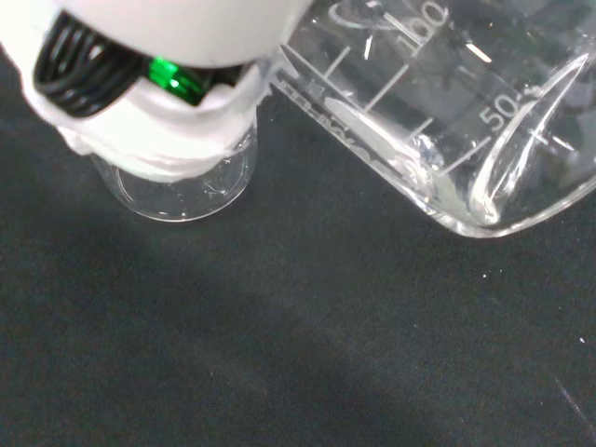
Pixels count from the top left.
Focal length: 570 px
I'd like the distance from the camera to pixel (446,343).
21.3 cm
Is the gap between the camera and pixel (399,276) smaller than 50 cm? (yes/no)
yes
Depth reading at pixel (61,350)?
20.3 cm
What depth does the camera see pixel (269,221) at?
23.1 cm
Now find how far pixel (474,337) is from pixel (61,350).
15.0 cm
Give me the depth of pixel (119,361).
20.2 cm
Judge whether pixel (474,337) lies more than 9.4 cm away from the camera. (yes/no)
yes
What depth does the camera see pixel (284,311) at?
21.4 cm
